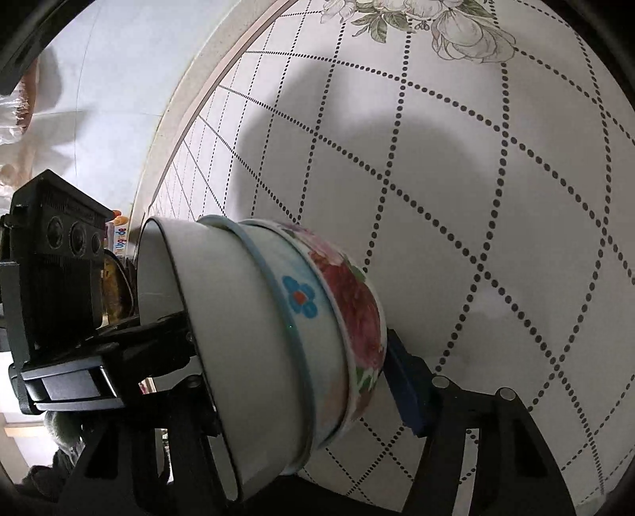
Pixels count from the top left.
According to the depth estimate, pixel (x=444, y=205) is 4 in from the camera.
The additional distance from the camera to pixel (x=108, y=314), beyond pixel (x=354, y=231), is 16 in.
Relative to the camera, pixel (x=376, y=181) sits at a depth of 5 in.
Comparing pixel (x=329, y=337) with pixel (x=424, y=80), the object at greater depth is pixel (x=424, y=80).
